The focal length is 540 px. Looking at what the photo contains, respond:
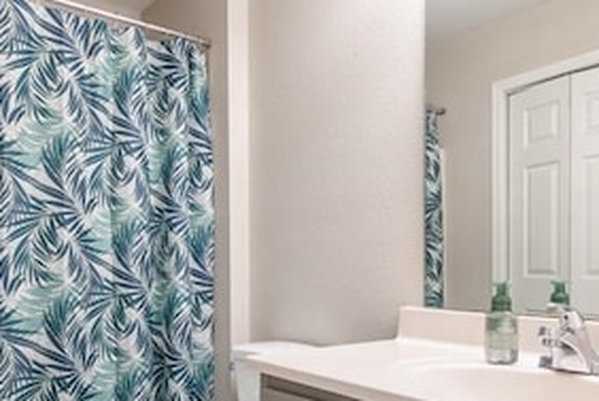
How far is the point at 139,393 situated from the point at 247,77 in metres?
1.27

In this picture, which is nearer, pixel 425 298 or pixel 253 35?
pixel 425 298

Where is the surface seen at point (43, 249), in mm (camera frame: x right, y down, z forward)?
(-863, 176, 1789)

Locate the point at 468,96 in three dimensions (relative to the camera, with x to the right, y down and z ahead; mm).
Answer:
(441, -258, 1470)

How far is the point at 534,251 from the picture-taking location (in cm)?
128

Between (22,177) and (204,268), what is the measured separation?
71 cm

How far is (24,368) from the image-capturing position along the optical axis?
66.8 inches

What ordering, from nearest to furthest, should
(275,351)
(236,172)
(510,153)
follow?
(510,153) < (275,351) < (236,172)

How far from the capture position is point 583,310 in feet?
3.79

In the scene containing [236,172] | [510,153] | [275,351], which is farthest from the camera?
[236,172]

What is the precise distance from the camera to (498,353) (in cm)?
113

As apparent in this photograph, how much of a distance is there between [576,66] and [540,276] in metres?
0.47

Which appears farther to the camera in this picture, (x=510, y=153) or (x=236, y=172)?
(x=236, y=172)

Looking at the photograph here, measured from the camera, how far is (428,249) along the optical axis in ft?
4.84

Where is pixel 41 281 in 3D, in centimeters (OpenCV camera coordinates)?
(-87, 28, 178)

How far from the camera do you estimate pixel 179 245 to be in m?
2.03

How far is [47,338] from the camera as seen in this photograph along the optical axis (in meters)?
1.76

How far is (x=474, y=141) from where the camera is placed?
1451mm

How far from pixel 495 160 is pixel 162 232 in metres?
1.25

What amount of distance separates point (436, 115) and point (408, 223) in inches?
11.9

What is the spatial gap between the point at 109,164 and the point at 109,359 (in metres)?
0.71

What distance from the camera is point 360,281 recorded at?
64.0 inches

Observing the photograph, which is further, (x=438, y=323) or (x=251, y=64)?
(x=251, y=64)
